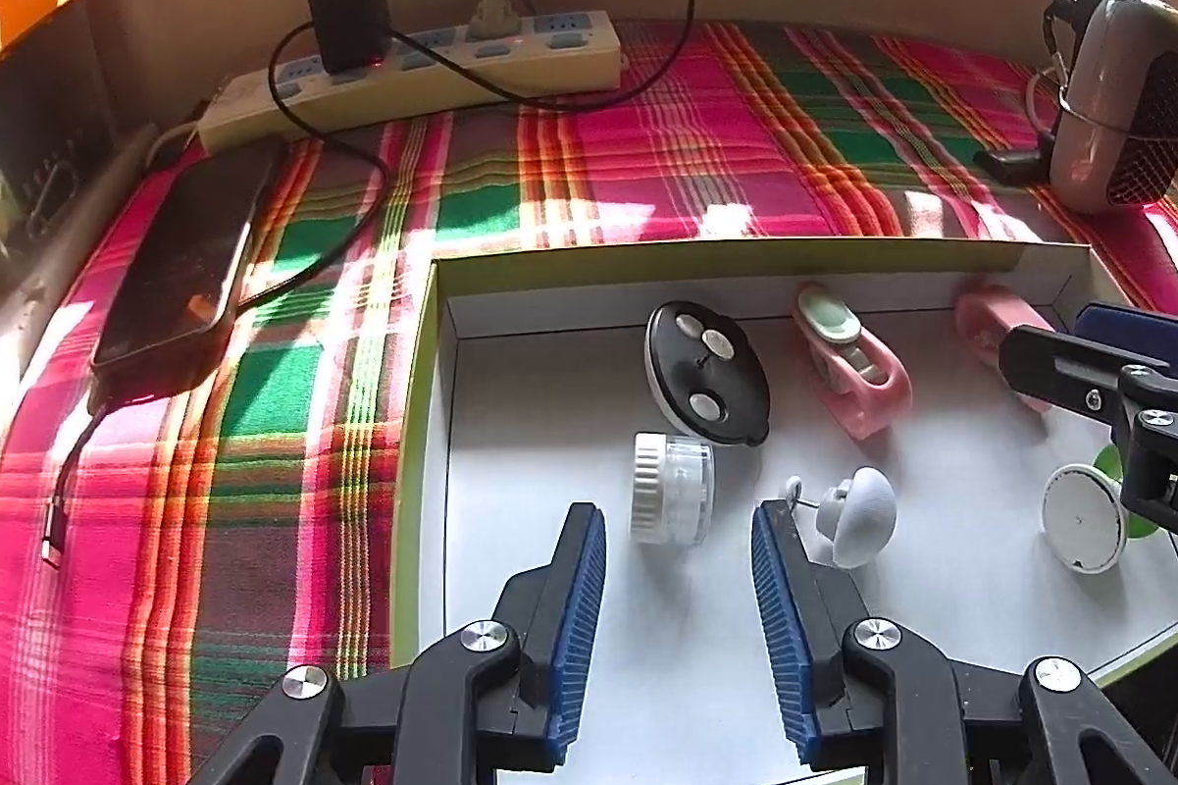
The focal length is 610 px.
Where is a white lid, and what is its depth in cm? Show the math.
Location: (670, 490)
Opposite edges: (668, 545), (675, 436)
Size in the image = √((675 - 668)² + (545 - 436)²) = 109 px
Real size ≈ 2.6 cm
Depth = focal length × real size / size in the image = 610 × 2.6 / 109 = 14.6 cm
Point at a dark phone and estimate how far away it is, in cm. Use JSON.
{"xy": [186, 258], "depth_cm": 19.5}
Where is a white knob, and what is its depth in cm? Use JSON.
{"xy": [858, 518], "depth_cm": 13.7}
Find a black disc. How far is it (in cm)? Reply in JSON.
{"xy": [704, 372], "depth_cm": 16.5}
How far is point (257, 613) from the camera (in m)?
0.129
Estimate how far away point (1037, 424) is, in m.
0.185
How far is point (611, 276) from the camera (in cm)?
17.9
